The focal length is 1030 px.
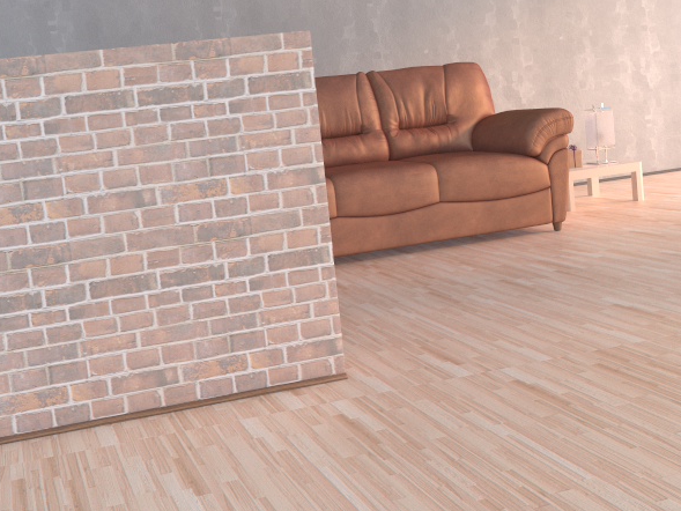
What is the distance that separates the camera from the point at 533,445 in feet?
8.05

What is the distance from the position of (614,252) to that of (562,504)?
9.29 ft

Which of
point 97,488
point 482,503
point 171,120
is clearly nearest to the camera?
point 482,503

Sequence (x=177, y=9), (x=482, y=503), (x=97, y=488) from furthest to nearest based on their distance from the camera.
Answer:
(x=177, y=9)
(x=97, y=488)
(x=482, y=503)

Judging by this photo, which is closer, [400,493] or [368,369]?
[400,493]

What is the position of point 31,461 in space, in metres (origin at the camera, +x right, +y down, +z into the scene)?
(-0.81, 0.54, 2.66)

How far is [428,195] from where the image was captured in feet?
17.2

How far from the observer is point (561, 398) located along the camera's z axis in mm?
2781

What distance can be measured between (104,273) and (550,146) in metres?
3.20

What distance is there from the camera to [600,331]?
3.43 m

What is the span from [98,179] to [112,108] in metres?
0.20

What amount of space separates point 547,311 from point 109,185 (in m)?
1.72

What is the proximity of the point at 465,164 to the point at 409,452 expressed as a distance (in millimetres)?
3030

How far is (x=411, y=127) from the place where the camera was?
599cm

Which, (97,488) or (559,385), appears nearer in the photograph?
(97,488)

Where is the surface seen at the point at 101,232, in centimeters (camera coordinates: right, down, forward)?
(-67, -6, 286)

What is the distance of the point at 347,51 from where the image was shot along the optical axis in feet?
22.5

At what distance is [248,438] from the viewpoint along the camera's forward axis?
269 cm

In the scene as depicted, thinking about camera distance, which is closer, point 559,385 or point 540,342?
point 559,385

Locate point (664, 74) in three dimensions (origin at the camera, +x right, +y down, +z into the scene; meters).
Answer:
(2.39, -1.34, 7.69)

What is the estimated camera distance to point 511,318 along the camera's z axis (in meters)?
3.72

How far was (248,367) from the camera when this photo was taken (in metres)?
3.05

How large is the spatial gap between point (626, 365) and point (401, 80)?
3284 mm
